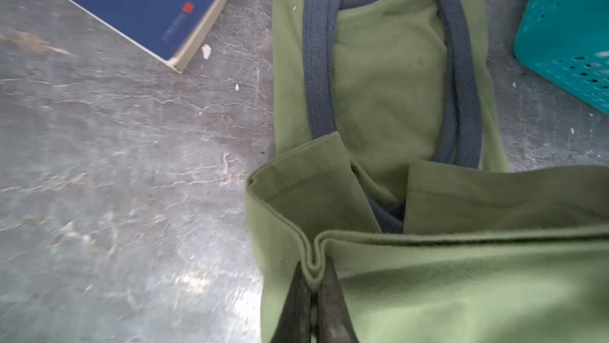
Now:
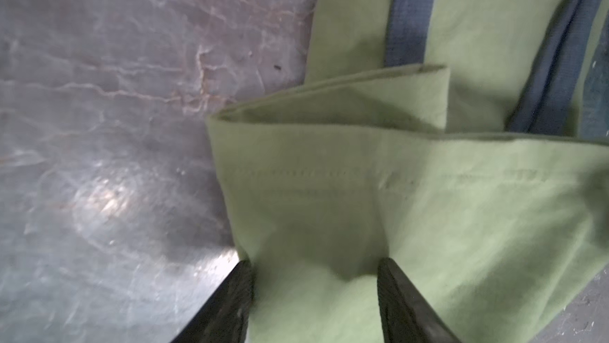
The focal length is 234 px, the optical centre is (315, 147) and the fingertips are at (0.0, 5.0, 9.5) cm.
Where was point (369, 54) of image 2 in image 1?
[301, 134]
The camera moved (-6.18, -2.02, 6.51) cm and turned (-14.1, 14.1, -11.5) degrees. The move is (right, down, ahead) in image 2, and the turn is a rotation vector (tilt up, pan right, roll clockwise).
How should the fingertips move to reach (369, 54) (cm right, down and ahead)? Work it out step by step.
In image 1: (301, 134)
Lens distortion: small
With the camera's turn undone = (301, 134) rotated by (14.1, -14.1, 11.5) degrees = (248, 63)
Disparity in x = 248 - 369 = -121 px
Pixels from centre = 248 - 315 = -67 px
Depth = (focal length * move right - pixels from centre * move ahead) / disparity = (234 * (-6.18) - (-67) * 6.51) / (-121) = (-1446.12 - (-436.17)) / (-121) = -1009.95 / (-121) = 8.3 cm
Right of the camera ≈ 1.9 cm
Down from the camera ≈ -3.1 cm
From the fingertips = (right, down, depth) - fingertips = (1.9, -3.1, 8.3) - (0.0, 5.0, 9.5) = (1.9, -8.1, -1.2) cm
Between the fingers? no
